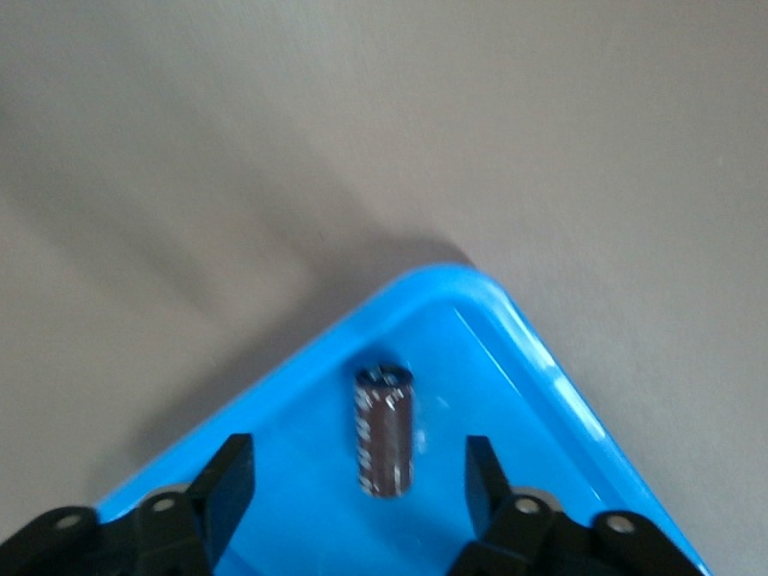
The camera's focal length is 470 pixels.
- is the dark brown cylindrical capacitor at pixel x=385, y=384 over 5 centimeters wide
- no
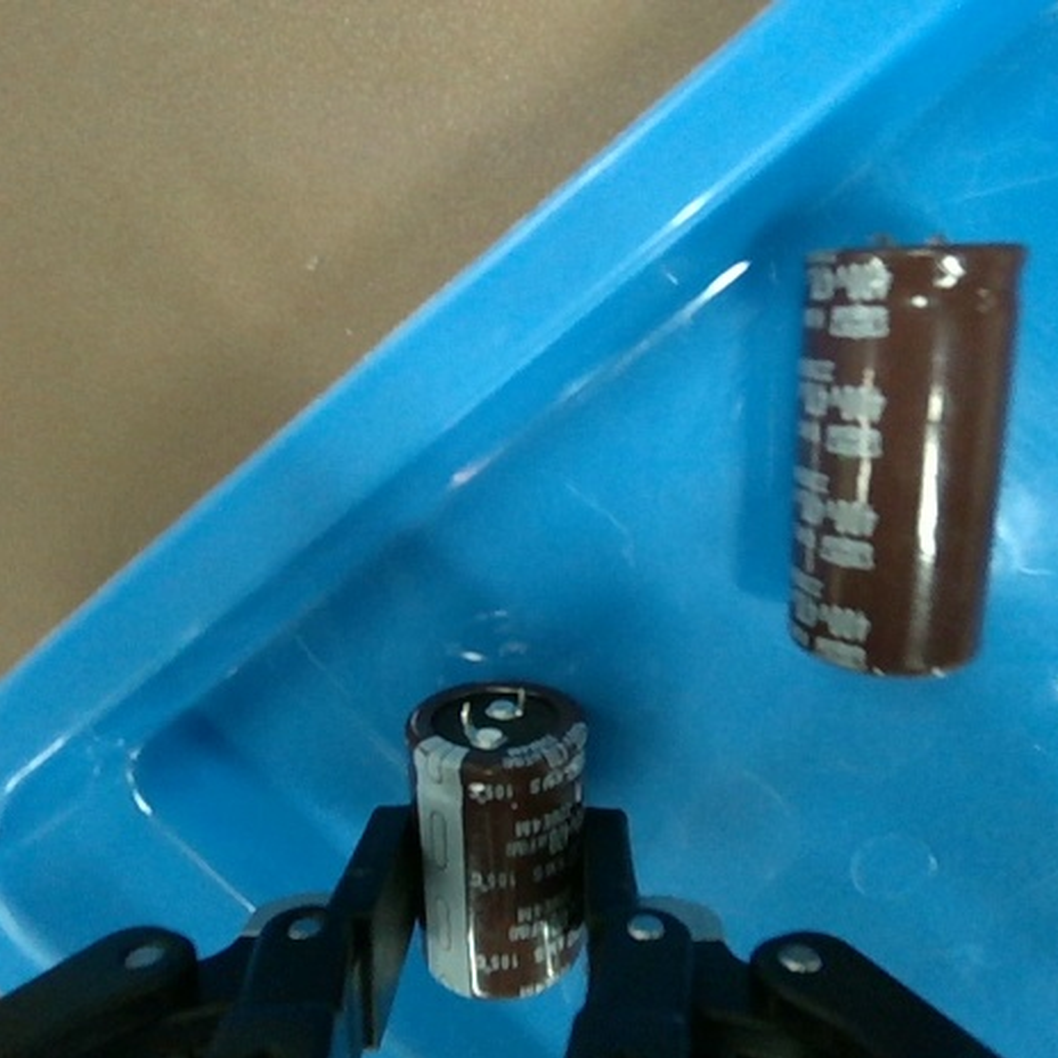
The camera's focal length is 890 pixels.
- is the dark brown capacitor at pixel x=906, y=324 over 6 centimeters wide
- no
